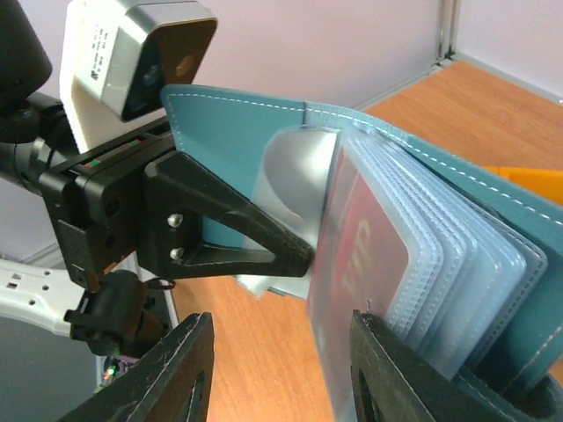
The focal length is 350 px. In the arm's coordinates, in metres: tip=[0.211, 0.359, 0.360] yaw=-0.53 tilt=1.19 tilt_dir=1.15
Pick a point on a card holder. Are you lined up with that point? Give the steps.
Card holder: pixel (222, 127)
Where the gripper would land if lowered vertically: below the picture
Gap right in the picture ~ -0.020 m
Gap up in the picture ~ 0.075 m
Picture right, in the arm's axes = (cos(yaw), sin(yaw)) = (cos(-0.53), sin(-0.53)) = (0.863, -0.506)
Picture up, in the arm's axes = (-sin(yaw), cos(yaw)) = (0.506, 0.863)
Move = gap right * picture right + gap up * picture up = -0.020 * (0.863, -0.506) + 0.075 * (0.506, 0.863) = (0.021, 0.075) m
Goal = tip + move = (0.211, 0.359) + (0.021, 0.075) = (0.232, 0.434) m
Length of the move = sqrt(0.021**2 + 0.075**2) = 0.078 m
Lined up (within 0.02 m)? 0.078 >= 0.02, so no
